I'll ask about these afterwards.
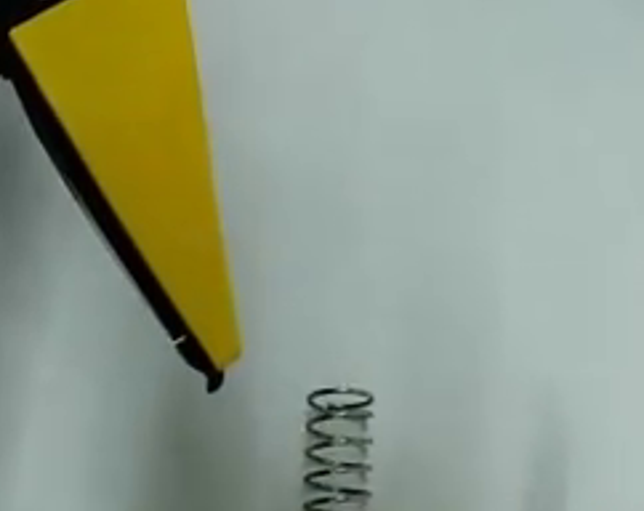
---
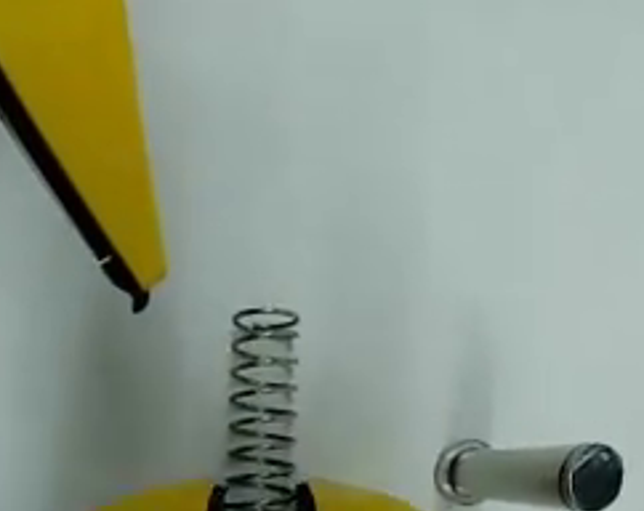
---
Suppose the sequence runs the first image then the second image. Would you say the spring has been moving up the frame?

yes

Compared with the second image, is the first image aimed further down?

no

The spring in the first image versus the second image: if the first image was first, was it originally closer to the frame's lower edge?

yes

